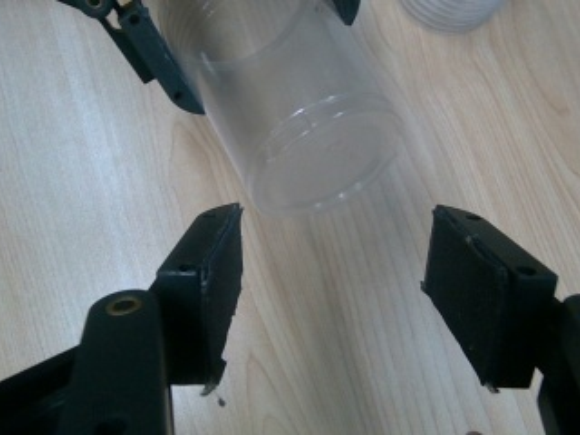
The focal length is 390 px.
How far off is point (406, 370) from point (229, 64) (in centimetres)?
17.5

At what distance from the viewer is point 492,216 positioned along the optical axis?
22.4 cm

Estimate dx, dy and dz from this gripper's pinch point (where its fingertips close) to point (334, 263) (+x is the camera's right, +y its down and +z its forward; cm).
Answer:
(1.3, 1.6, 9.9)

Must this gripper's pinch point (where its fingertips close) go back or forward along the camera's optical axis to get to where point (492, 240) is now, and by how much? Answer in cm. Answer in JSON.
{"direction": "back", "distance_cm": 3.0}

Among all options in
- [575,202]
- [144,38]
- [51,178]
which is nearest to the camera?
[144,38]

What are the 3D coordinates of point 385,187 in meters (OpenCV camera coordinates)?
(0.053, -0.017, 0.219)

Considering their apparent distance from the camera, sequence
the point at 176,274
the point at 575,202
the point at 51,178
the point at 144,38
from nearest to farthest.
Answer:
1. the point at 176,274
2. the point at 144,38
3. the point at 51,178
4. the point at 575,202

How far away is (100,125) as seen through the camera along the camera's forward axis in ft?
0.675

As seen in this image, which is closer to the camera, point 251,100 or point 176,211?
point 251,100

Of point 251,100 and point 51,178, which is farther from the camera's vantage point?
point 51,178

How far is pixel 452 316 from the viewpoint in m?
0.090

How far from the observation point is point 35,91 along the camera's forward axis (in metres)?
0.204

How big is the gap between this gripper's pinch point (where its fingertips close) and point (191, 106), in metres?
0.074

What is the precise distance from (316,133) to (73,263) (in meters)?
0.149

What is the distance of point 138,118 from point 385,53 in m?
0.144

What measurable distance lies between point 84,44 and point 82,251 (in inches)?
4.31

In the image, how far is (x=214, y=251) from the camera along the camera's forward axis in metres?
0.081

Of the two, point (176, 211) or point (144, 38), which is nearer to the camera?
point (144, 38)

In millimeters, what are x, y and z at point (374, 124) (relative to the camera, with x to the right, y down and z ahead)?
(27, -30, 124)

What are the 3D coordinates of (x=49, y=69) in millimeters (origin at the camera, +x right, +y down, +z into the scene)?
(-125, -77, 206)

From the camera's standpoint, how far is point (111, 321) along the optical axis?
0.064m

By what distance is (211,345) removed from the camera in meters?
0.077

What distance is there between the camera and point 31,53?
206 millimetres

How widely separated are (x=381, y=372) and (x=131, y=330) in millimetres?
175

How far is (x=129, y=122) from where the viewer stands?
8.17 inches

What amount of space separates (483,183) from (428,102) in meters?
0.057

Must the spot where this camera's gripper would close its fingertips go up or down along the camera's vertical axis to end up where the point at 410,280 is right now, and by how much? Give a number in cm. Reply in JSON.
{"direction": "down", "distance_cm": 2.6}
